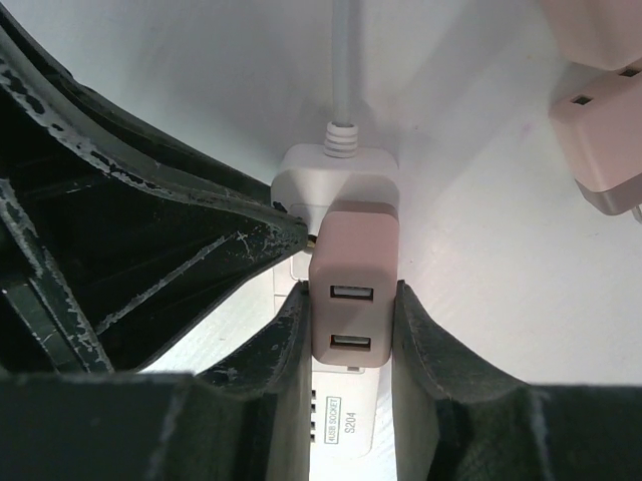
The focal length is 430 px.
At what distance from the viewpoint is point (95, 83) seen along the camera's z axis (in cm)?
17.9

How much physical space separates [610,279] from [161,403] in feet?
0.73

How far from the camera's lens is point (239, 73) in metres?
0.17

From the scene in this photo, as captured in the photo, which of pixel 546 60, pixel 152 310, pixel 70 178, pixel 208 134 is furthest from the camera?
pixel 208 134

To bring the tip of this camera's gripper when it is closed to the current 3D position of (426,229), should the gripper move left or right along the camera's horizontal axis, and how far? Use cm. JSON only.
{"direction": "right", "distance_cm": 3.6}

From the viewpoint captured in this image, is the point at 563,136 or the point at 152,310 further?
the point at 563,136

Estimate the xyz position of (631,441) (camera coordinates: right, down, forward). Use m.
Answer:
(0.023, 0.015, 0.030)

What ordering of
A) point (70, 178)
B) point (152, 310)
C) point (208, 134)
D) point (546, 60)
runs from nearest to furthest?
point (70, 178)
point (152, 310)
point (546, 60)
point (208, 134)

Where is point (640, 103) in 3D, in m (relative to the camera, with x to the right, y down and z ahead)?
(0.109, -0.047, 0.136)

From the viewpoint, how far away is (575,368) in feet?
0.73

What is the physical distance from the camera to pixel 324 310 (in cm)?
12.6

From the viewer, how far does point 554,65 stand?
157 mm

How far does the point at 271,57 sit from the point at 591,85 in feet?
0.40

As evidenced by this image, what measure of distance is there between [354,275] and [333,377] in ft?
0.32

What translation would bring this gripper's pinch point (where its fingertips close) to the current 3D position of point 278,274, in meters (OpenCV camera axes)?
(-0.029, -0.003, 0.031)

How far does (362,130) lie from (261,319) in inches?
4.33

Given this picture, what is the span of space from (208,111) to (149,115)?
24 mm

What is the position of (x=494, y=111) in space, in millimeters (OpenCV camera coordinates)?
(69, -52, 167)

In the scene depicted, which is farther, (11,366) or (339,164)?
(339,164)

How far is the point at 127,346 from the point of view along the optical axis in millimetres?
131

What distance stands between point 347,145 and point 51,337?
110mm

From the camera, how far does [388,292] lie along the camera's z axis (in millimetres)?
121

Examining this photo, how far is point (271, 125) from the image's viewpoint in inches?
7.05

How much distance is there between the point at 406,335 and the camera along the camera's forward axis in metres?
0.10

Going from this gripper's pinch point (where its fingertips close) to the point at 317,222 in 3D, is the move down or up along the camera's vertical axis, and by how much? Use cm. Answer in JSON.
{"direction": "up", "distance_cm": 2.4}

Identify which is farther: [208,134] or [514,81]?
[208,134]

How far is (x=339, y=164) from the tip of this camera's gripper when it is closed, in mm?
46
